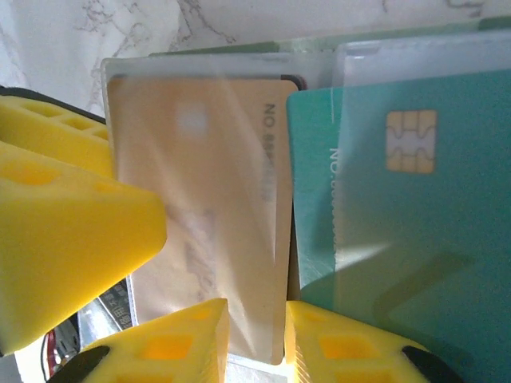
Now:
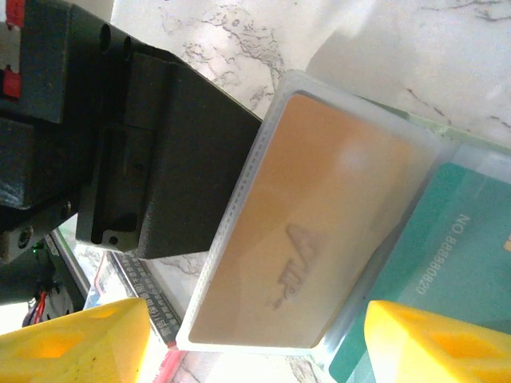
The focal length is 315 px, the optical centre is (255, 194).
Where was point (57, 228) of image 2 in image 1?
hidden
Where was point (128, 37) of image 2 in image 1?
moved
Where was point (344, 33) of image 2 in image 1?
out of view
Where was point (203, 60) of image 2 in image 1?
[106, 18]
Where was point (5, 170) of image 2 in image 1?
out of view
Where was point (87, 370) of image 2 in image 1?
on the gripper
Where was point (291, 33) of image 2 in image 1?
out of view
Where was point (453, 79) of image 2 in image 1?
out of view
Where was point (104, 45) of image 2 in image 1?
moved
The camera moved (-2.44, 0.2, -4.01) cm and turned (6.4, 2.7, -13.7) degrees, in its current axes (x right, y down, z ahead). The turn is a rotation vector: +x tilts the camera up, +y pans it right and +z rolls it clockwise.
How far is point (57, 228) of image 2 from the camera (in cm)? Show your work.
In image 1: hidden, so can't triangulate
Depth by eye ≈ 33.8 cm
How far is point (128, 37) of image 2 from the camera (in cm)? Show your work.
In image 1: it moved, so can't triangulate
Depth by eye ≈ 8.7 cm
